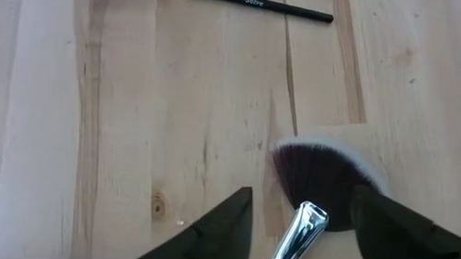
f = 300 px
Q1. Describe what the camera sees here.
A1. The view looks down on a light wooden surface with visible grain and a knot. Near the dark gripper fingers at the bottom is a brush with dark bristles, pale tips and a shiny metal ferrule. A slim black stick-like object lies at the top of the view.

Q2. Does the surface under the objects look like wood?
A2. Yes, it is a pale wooden surface with visible grain.

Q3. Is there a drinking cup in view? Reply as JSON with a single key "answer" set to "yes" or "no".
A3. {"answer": "no"}

Q4. Is the fan brush at [315, 185] to the gripper's left or to its right?
A4. right

